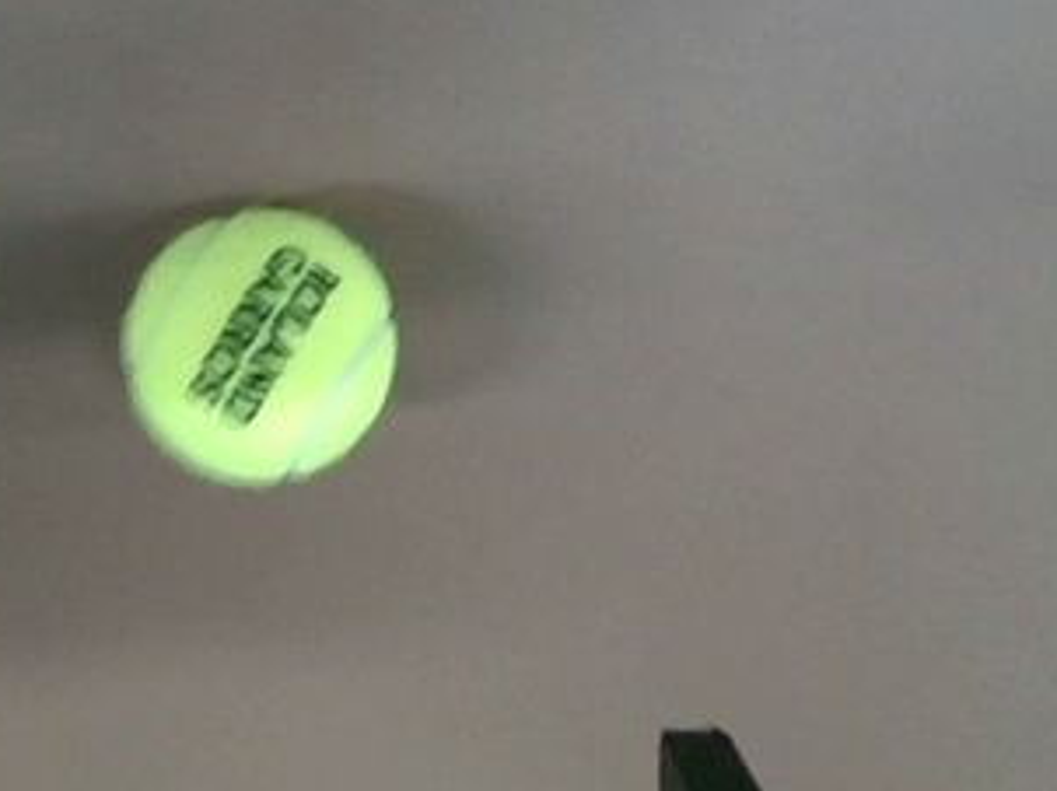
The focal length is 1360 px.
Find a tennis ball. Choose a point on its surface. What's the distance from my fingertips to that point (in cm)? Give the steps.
Where the fingertips would meet: at (262, 761), depth ≈ 16.4 cm
Tennis ball: at (260, 334), depth ≈ 32.3 cm
Ahead = object depth − fingertip depth = 32.3 − 16.4 = 15.9 cm
Right of the fingertips ≈ -1.1 cm
Down from the fingertips ≈ -4.4 cm
Distance = √(ahead² + right² + down²) = √(15.9² + (-1.1)² + (-4.4)²) = 16.5 cm
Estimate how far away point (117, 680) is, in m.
0.445
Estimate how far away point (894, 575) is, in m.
0.417
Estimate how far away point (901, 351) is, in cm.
38.3
